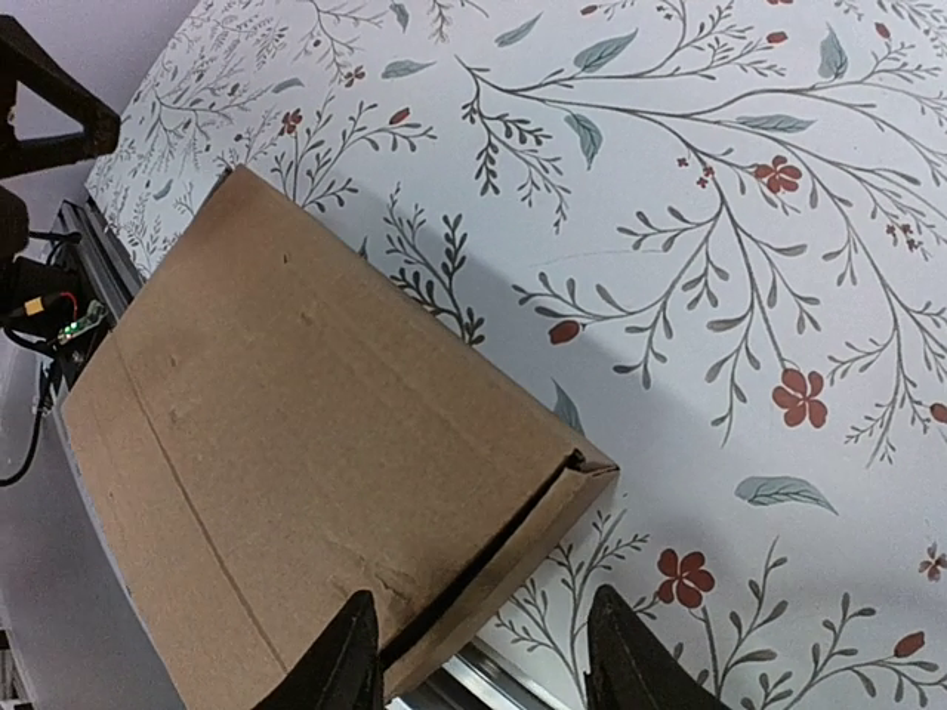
gripper needs to avoid the floral cloth seen at column 669, row 206 — move left or right?
(A) left
(B) right
-> A
State whether the cardboard seen at column 293, row 444 appears to the right or left of the fingertips in the image.
(A) right
(B) left
-> B
With the cardboard seen at column 293, row 444 as the reference, is the floral cloth seen at column 669, row 206 down or up on screen?
(A) up
(B) down
-> A
